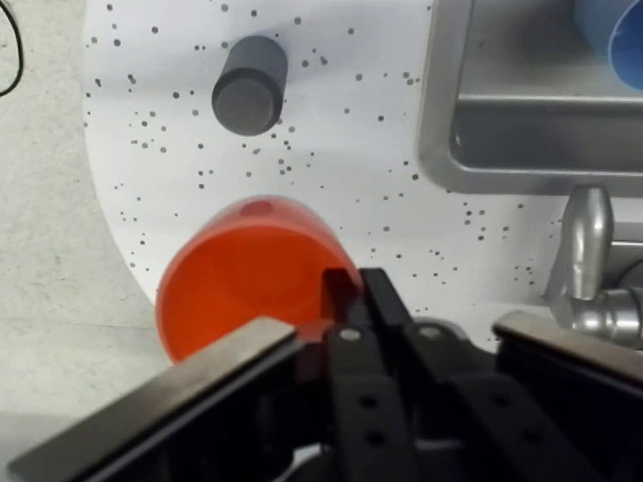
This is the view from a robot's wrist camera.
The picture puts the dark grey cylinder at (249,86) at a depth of 22.3cm.
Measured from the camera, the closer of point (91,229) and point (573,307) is point (573,307).
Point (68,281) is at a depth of 105.3cm.
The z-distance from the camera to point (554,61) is 33.7cm.
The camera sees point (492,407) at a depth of 9.6cm.
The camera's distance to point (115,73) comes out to 27.6cm.
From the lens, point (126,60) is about 27.3cm away.
